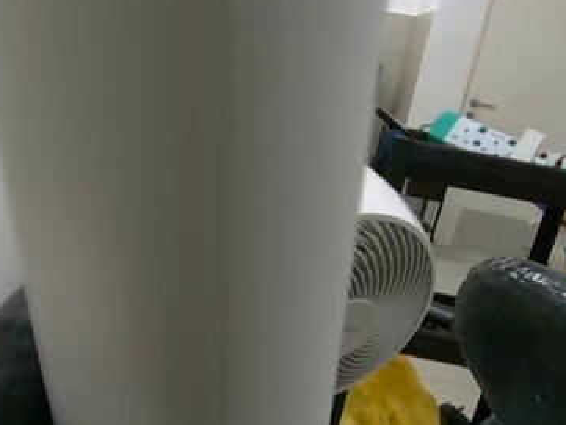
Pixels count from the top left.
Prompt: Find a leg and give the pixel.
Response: column 182, row 275

